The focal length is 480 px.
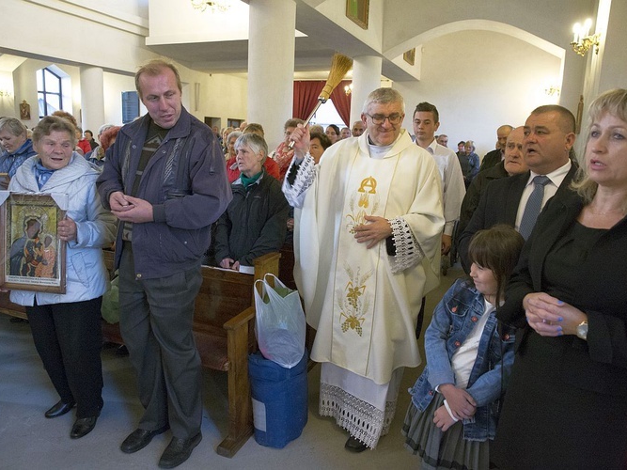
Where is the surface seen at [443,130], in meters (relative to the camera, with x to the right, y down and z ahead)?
(3.48, -2.81, 12.93)

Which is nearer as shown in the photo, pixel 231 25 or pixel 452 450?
pixel 452 450

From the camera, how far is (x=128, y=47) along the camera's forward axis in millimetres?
10097

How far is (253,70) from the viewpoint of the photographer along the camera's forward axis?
16.3 feet

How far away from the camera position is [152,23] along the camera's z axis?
10.2 meters

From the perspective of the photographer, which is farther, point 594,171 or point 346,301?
point 346,301

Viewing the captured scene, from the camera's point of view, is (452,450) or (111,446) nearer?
(452,450)

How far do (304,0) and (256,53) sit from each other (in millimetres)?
1024

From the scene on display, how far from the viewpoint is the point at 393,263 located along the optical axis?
2.25m

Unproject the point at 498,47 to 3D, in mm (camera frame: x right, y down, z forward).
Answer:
(4667, -4724, 12113)

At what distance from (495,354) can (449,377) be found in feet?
0.60

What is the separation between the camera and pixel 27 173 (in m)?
2.19

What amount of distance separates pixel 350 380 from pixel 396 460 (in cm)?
41

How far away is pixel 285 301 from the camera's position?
7.34ft

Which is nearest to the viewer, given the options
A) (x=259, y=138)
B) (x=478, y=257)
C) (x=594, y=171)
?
(x=594, y=171)

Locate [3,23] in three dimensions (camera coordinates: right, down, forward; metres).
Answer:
(-4.86, -3.32, 7.63)

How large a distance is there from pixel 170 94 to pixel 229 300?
110cm

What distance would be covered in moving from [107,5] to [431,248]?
382 inches

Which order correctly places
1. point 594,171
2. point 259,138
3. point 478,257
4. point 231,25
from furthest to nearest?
point 231,25 > point 259,138 > point 478,257 > point 594,171

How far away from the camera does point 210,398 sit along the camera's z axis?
276cm

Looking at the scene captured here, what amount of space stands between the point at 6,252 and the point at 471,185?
7.83 ft

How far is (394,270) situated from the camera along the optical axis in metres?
2.25

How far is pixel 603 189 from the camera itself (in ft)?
4.02
